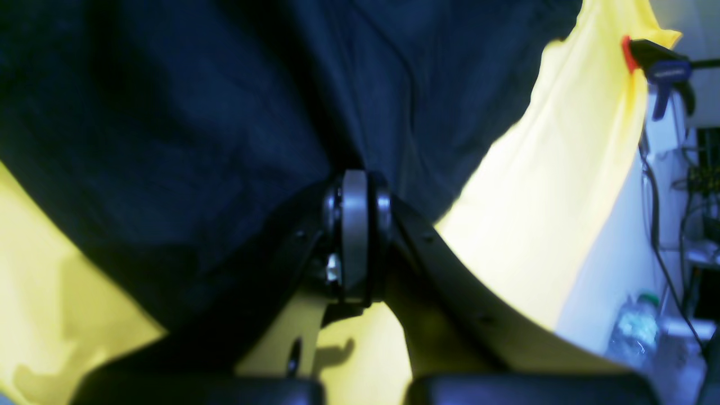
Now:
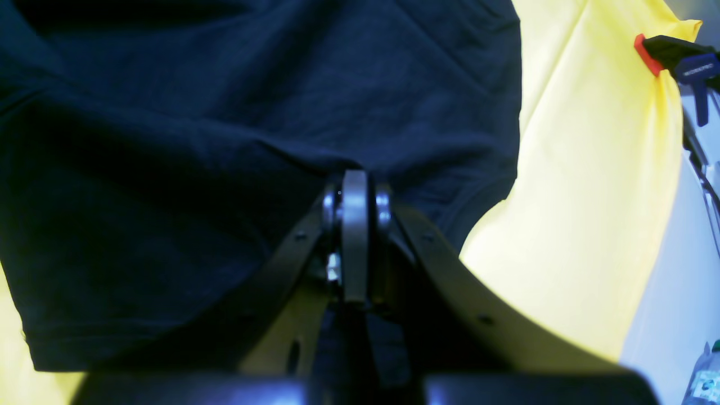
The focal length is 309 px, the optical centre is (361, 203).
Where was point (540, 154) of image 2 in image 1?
[560, 124]
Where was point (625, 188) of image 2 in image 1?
[603, 163]
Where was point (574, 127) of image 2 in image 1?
[581, 105]
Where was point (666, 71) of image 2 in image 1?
[640, 69]
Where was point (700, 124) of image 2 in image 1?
[654, 118]
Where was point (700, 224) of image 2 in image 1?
[637, 201]
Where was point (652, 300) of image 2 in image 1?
[603, 255]
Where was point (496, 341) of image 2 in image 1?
on the gripper
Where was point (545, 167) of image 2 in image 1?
[561, 135]
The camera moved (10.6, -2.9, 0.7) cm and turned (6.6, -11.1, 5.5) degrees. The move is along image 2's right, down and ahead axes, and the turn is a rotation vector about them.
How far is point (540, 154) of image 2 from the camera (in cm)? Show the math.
Same point in image 1: (560, 124)
Lens distortion: small
Without the rotation = (560, 124) rotated by (-6.6, 11.1, -5.5) degrees = (642, 128)
Parallax in x = 642 − 540 = 102 px
Pixels from centre = 642 − 361 = 281 px
Depth = (focal length × move right − pixels from centre × move ahead) / parallax = (309 × 10.6 − 281 × 0.7) / 102 = (3275.4 − 196.7) / 102 = 3078.7 / 102 = 30.2 cm
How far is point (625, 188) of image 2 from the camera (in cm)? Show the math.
Same point in image 1: (603, 163)
Lens distortion: small
Without the rotation = (603, 163) rotated by (-6.6, 11.1, -5.5) degrees = (709, 164)
Parallax in x = 709 − 625 = 84 px
Pixels from centre = 709 − 361 = 348 px
Depth = (focal length × move right − pixels from centre × move ahead) / parallax = (309 × 10.6 − 348 × 0.7) / 84 = (3275.4 − 243.6) / 84 = 3031.8 / 84 = 36.1 cm
